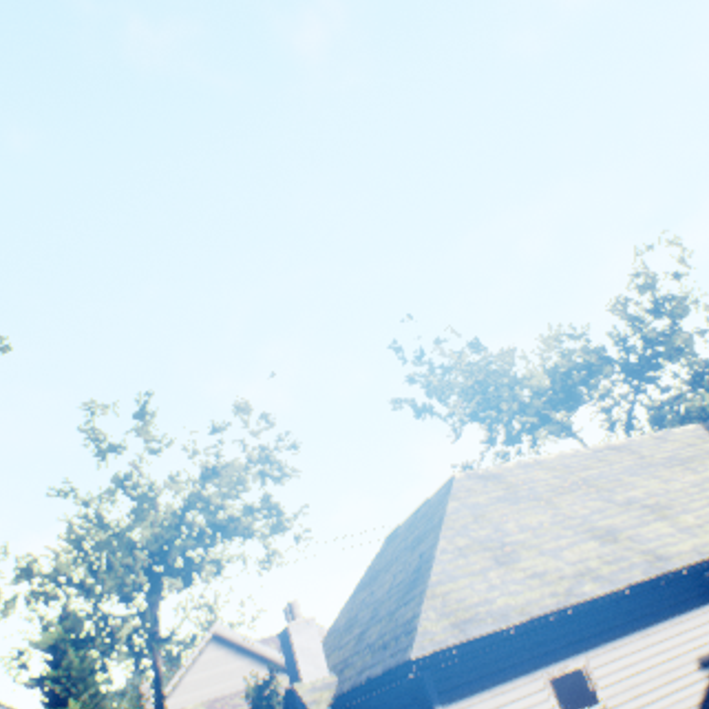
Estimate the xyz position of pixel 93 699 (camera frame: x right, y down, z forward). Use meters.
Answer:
(-15.16, 20.40, 42.50)

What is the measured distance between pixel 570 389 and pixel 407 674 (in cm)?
3339

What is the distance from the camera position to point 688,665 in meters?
12.8

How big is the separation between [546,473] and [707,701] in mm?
7489

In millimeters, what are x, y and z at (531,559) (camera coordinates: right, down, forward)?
(3656, 4242, 14215)

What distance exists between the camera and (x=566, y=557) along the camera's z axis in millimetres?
14230

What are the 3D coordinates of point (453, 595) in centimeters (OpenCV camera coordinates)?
(188, 450, 1297)

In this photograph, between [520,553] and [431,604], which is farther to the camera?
[520,553]

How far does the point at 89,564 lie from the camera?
3106 cm

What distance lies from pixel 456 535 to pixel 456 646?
13.8 feet

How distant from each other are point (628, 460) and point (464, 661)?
35.2 ft

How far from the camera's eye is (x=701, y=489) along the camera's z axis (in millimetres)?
17651

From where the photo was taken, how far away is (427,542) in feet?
53.9

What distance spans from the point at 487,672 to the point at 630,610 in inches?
133

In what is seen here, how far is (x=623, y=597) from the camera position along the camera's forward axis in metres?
12.7

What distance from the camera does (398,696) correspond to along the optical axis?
12209mm

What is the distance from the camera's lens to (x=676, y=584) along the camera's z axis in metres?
13.7

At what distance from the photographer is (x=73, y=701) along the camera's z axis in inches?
1591

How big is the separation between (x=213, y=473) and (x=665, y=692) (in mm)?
18715
